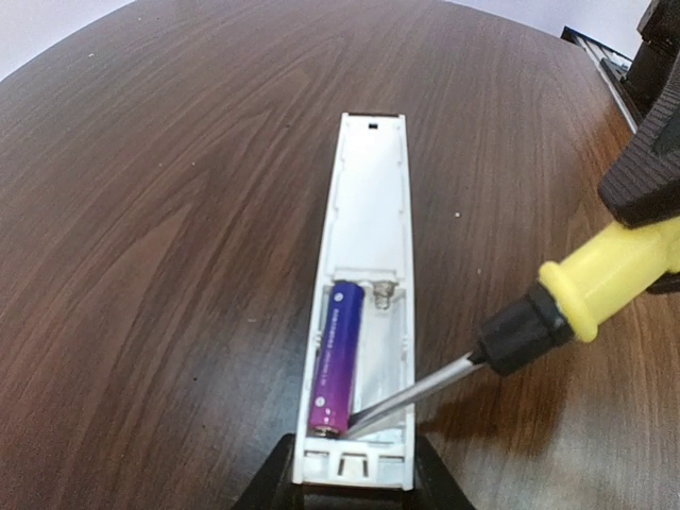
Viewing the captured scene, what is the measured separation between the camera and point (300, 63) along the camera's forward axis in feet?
0.772

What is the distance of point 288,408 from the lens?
0.104 m

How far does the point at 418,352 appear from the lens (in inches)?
4.64

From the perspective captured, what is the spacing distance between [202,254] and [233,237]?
0.014 meters

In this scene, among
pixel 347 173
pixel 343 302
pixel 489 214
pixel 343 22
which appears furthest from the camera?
pixel 343 22

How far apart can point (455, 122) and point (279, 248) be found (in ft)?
0.448

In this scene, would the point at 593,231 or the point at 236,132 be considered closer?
the point at 593,231

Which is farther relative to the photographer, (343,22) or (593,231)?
(343,22)

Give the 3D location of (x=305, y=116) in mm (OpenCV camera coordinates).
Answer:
(-25, -86, 192)

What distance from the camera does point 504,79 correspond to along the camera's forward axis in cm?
25.0

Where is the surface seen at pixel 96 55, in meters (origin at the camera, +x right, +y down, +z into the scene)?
(-0.264, -0.219, 0.265)

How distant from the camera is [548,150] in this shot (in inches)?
7.68

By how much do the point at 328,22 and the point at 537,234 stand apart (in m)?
0.287

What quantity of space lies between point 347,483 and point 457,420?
0.047m

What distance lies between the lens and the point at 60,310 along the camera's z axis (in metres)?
0.114

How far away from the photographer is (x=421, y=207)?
0.156 m

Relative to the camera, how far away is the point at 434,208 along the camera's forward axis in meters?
0.156

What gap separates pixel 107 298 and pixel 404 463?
0.123 m

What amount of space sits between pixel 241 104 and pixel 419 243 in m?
0.141

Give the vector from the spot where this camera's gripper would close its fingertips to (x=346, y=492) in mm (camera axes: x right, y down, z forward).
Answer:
(-2, 12, -4)

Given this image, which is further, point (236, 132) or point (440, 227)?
point (236, 132)

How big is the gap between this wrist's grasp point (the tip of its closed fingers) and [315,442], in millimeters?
20

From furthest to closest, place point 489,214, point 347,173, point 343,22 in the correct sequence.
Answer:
point 343,22, point 489,214, point 347,173

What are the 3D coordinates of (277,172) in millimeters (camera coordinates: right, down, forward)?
(-34, -44, 163)

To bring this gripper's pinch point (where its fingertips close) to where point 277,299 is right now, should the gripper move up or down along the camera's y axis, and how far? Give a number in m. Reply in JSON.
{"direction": "up", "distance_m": 0.041}

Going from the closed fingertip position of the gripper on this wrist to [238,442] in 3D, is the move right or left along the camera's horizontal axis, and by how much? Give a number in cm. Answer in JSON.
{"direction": "left", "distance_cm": 3.5}

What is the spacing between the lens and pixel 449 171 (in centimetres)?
17.2
